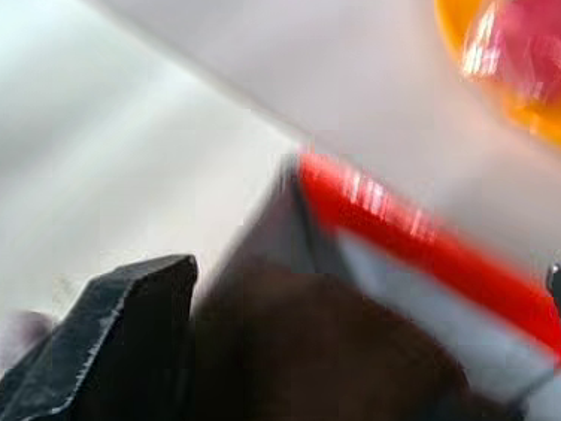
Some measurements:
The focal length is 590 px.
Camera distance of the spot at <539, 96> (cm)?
22.2 cm
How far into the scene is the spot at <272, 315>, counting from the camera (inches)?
5.2 in
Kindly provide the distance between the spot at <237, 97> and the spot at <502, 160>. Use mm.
116 mm
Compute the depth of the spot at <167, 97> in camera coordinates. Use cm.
26.9 cm
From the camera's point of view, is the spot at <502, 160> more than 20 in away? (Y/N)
N
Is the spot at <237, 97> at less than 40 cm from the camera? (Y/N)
Y
